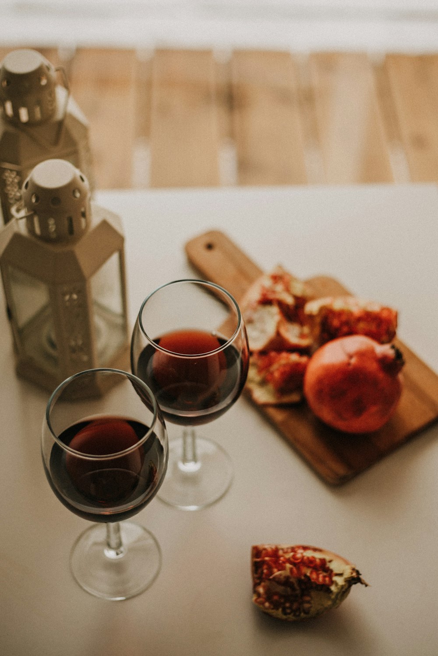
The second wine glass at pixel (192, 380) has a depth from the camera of 78.9 centimetres.
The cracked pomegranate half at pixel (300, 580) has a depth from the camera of 78.2 centimetres.
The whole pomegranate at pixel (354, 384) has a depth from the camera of 86.3 centimetres.
